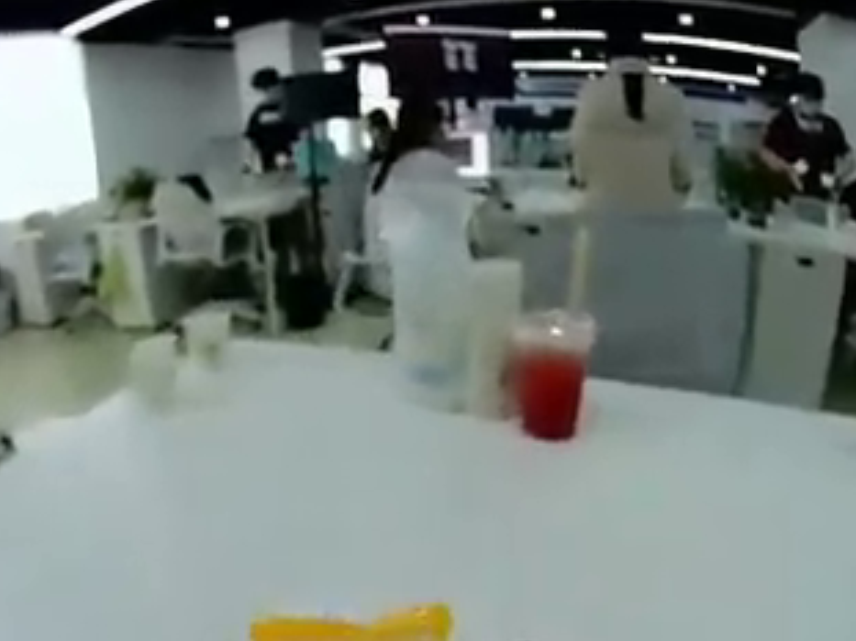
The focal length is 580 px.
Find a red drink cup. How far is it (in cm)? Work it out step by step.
Location: (554, 342)
Edges: (553, 312), (553, 438)
Apparent span = 438 - 312 = 126 px
Physical span: about 13.5 cm
Distance = focal length * physical span / apparent span = 580 * 13.5 / 126 = 62.1 cm
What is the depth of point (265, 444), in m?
0.65
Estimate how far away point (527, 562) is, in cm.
44.3
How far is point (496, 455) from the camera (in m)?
0.60
